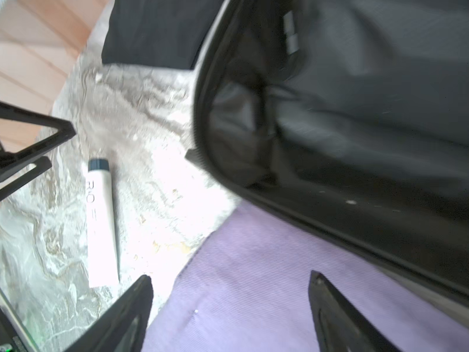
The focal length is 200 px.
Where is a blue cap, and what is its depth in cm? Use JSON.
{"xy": [98, 164], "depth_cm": 29.4}
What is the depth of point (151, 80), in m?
0.338
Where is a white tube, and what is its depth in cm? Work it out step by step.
Position in the image: (100, 224)
Opposite edges: (86, 223), (113, 221)
Size in the image = √((113 − 86)² + (223 − 221)²) = 27 px
Physical size ≈ 3.7 cm
Depth = focal length × physical size ÷ size in the image = 200 × 3.7 ÷ 27 = 27.4 cm
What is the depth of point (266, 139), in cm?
17.1
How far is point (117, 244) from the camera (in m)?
0.286
